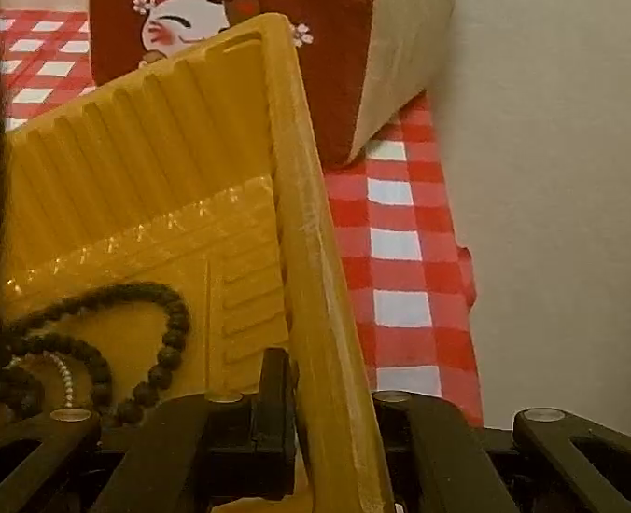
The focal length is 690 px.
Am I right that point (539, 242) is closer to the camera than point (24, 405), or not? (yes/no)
no

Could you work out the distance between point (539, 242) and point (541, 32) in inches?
10.3 inches

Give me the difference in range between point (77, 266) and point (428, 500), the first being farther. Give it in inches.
8.7 inches

